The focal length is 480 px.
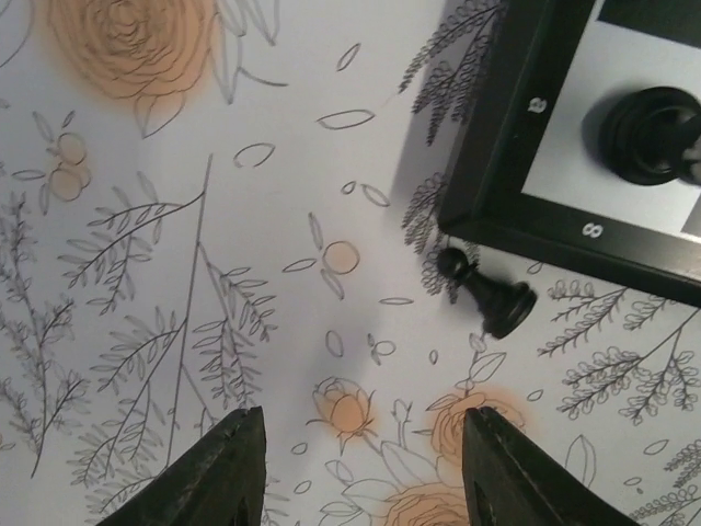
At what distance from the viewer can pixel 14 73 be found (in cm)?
12.0

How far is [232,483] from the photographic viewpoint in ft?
0.244

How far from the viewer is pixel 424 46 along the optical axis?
10.4 centimetres

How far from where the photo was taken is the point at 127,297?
137 mm

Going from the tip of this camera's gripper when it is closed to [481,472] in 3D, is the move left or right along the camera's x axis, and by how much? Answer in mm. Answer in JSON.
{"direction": "right", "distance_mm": 20}

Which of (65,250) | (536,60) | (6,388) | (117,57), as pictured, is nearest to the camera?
(536,60)

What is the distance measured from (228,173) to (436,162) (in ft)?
0.171

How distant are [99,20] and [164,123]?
0.027m

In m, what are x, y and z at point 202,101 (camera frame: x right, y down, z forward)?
(-0.036, -0.039, 0.115)

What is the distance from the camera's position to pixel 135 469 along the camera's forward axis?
160 mm

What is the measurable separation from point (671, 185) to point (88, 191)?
139 mm

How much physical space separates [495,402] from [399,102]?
0.085 m

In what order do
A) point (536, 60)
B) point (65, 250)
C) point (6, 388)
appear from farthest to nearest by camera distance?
1. point (6, 388)
2. point (65, 250)
3. point (536, 60)

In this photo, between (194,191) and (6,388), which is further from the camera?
(6,388)

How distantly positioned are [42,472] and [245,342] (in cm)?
9.9

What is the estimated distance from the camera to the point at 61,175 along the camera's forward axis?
0.417 feet

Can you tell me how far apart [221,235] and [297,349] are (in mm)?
38

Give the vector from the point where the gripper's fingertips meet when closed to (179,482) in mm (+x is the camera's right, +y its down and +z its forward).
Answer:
(-26, -5, -31)

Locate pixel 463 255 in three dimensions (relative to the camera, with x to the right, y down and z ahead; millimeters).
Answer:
(28, -2, 118)

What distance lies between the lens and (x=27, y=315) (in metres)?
0.145

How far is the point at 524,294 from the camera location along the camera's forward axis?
11.7 centimetres

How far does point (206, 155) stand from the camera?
12.0 centimetres

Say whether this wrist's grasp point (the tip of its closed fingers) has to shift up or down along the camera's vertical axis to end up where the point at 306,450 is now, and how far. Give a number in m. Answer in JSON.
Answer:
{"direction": "down", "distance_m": 0.024}

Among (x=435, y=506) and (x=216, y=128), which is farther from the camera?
(x=435, y=506)

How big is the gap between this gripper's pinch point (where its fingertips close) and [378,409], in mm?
44

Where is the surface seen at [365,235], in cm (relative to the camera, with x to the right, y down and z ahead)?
(0.4, -0.7, 12.1)
